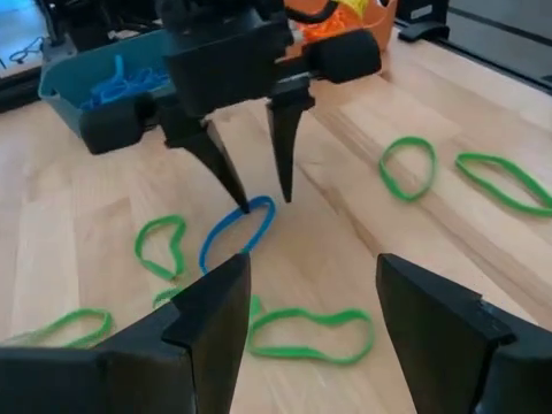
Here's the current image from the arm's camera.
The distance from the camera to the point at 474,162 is 28.1 cm.
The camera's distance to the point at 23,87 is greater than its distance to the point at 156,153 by 13.3 cm.
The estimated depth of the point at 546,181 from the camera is 25.6 cm.
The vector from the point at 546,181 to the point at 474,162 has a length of 4.9 cm.
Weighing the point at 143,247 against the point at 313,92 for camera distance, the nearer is the point at 143,247.
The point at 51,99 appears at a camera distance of 36.5 cm.
